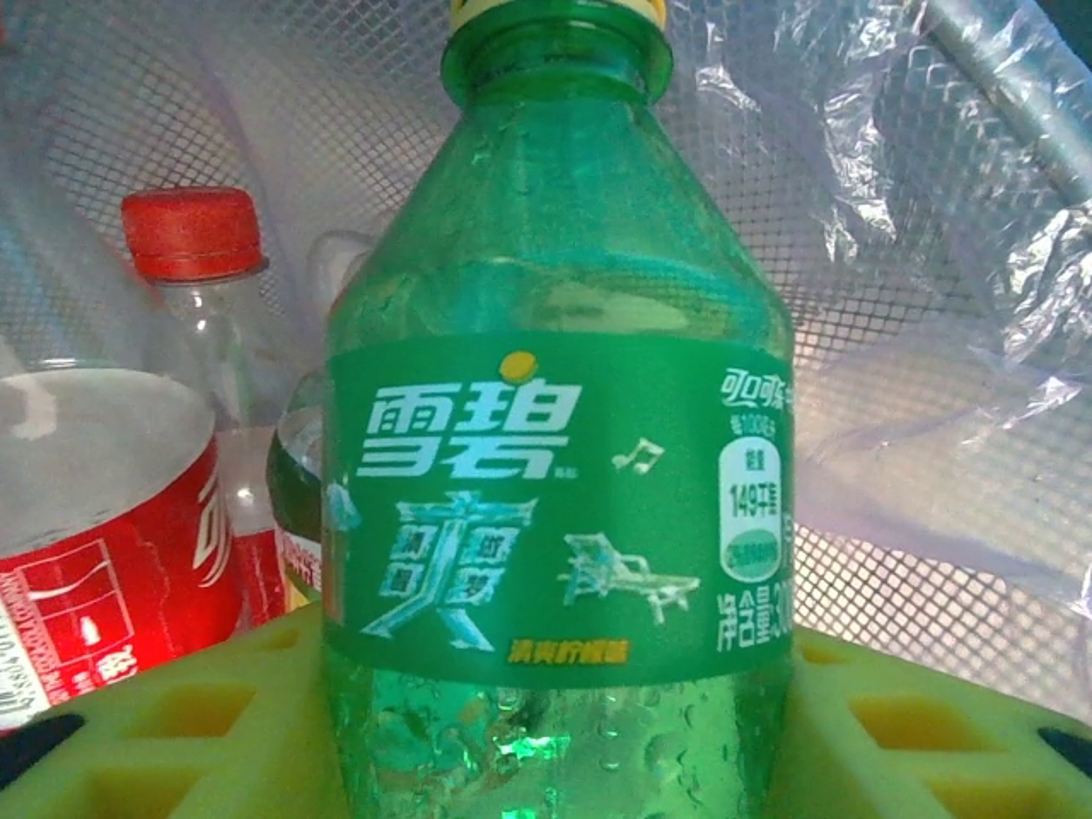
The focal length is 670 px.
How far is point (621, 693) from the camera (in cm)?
5.8
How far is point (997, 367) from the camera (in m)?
0.117
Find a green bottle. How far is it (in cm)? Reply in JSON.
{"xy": [558, 418], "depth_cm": 5.9}
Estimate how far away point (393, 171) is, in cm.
17.8
